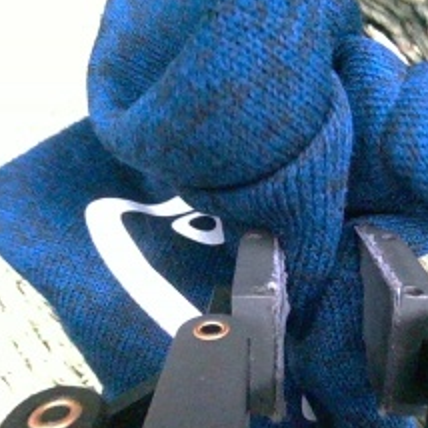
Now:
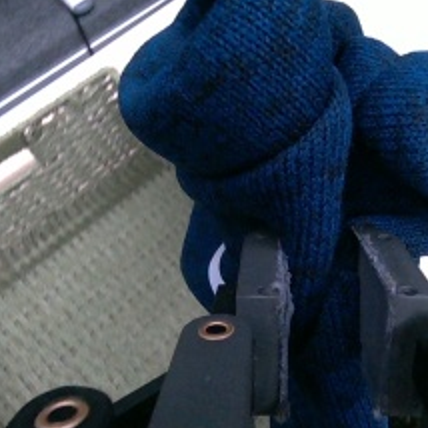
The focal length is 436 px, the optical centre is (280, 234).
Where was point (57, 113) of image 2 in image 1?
out of view
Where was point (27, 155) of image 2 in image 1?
out of view
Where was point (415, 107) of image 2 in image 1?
moved
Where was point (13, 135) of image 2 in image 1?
out of view
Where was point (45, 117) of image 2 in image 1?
out of view
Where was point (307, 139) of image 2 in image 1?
moved
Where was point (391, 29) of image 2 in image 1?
out of view
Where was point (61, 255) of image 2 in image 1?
out of view
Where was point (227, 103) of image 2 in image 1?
moved
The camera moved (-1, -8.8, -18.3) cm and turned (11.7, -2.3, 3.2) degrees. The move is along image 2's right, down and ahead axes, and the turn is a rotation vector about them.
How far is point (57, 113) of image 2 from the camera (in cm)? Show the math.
Same point in image 1: out of view, so can't triangulate
Estimated depth ≈ 32.8 cm
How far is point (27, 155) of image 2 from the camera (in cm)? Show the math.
Same point in image 1: out of view, so can't triangulate
Estimated depth ≈ 35.7 cm
